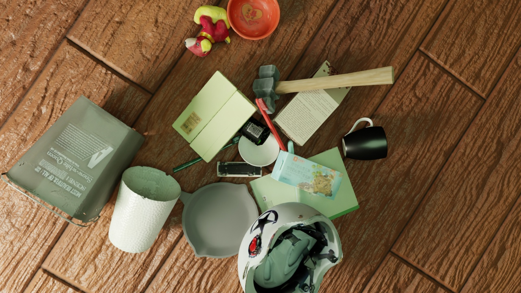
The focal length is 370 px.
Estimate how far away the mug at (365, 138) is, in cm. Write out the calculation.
Opposite edges: (342, 139), (386, 139)
Actual size across the view: about 11.6 cm
Size in pixels = 386 - 342 = 44 px
Distance = focal length * actual size / size in pixels = 370 * 11.6 / 44 = 97.5 cm
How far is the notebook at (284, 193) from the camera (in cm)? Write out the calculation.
Opposite edges: (262, 211), (348, 177)
Actual size across the view: about 24.6 cm
Size in pixels = sqrt((348 - 262)^2 + (211 - 177)^2) = 92 px
Distance = focal length * actual size / size in pixels = 370 * 24.6 / 92 = 98.9 cm
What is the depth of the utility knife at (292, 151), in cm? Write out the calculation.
Opposite edges: (289, 140), (298, 201)
Actual size across the view: about 16.0 cm
Size in pixels = sqrt((298 - 289)^2 + (201 - 140)^2) = 62 px
Distance = focal length * actual size / size in pixels = 370 * 16.0 / 62 = 95.5 cm
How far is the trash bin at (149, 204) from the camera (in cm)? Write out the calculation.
Opposite edges: (159, 169), (117, 247)
Actual size across the view: about 20.4 cm
Size in pixels = sqrt((159 - 117)^2 + (247 - 169)^2) = 89 px
Distance = focal length * actual size / size in pixels = 370 * 20.4 / 89 = 84.8 cm
